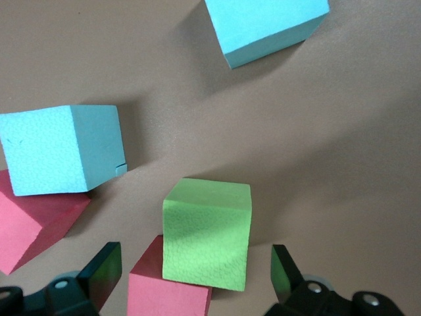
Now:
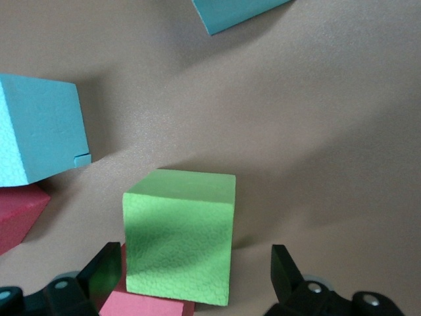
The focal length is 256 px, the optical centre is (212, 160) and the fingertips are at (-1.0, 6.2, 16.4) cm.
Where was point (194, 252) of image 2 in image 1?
[218, 247]
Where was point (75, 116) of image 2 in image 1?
[116, 133]
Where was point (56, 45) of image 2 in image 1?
[101, 73]
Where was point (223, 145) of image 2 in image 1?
[240, 158]
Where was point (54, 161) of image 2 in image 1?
[103, 172]
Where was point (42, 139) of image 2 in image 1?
[95, 154]
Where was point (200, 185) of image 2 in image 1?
[222, 194]
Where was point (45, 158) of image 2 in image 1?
[97, 169]
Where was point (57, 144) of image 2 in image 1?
[105, 157]
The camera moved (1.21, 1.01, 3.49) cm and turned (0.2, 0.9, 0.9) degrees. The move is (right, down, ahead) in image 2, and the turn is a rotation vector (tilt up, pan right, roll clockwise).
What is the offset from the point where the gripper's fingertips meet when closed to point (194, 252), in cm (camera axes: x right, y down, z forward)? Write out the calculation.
In image 1: (218, 247)
Lens distortion: small
With the camera's turn undone = (218, 247) rotated by (-0.2, -0.9, -0.9) degrees = (215, 248)
Disparity in x = 215 − 194 = 21 px
Pixels from centre = 215 − 212 = 3 px
Depth = (focal length × move right − pixels from centre × move ahead) / disparity = (256 × 1.21 − 3 × 3.49) / 21 = (309.76 − 10.47) / 21 = 299.29 / 21 = 14.3 cm
Right of the camera = (x − centre x) × depth / focal length = (194 − 212) × 14.3 / 256 = -1.0 cm
Down from the camera = (y − centre y) × depth / focal length = (252 − 160) × 14.3 / 256 = 5.1 cm
From the fingertips = (right, down, depth) − fingertips = (-1.0, 5.1, 14.3) − (-1.0, 6.2, 16.4) = (0.0, -1.1, -2.1) cm
Between the fingers? maybe
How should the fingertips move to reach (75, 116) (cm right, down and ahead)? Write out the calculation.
In image 1: (116, 133)
Lens distortion: small
With the camera's turn undone = (116, 133) rotated by (-0.2, -0.9, -0.9) degrees = (111, 135)
Disparity in x = 111 − 75 = 36 px
Pixels from centre = 111 − 212 = -101 px
Depth = (focal length × move right − pixels from centre × move ahead) / disparity = (256 × 1.21 − (-101) × 3.49) / 36 = (309.76 − (-352.49)) / 36 = 662.25 / 36 = 18.4 cm
Right of the camera = (x − centre x) × depth / focal length = (75 − 212) × 18.4 / 256 = -9.8 cm
Down from the camera = (y − centre y) × depth / focal length = (116 − 160) × 18.4 / 256 = -3.2 cm
From the fingertips = (right, down, depth) − fingertips = (-9.8, -3.2, 18.4) − (-1.0, 6.2, 16.4) = (-8.8, -9.4, 2.0) cm
Between the fingers? no
